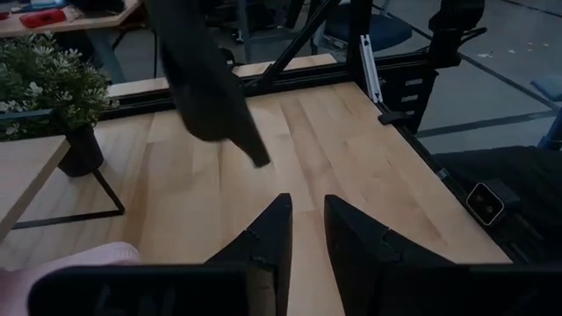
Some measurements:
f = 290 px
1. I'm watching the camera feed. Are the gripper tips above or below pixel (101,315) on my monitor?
above
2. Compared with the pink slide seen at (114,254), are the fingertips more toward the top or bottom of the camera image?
top
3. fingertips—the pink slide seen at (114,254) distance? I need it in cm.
27.2 centimetres
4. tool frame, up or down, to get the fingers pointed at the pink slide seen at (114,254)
down
